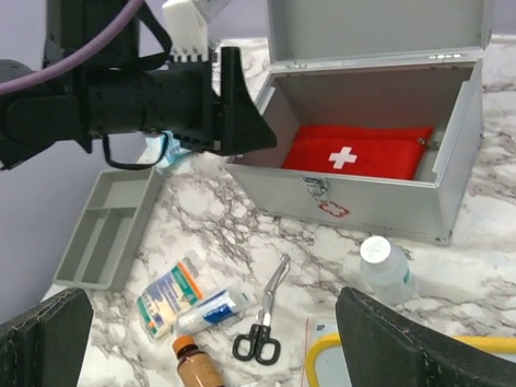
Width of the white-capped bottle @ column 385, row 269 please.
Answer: 44 mm
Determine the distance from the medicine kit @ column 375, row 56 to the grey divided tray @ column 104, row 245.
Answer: 509 mm
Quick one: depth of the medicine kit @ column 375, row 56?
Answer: 496 mm
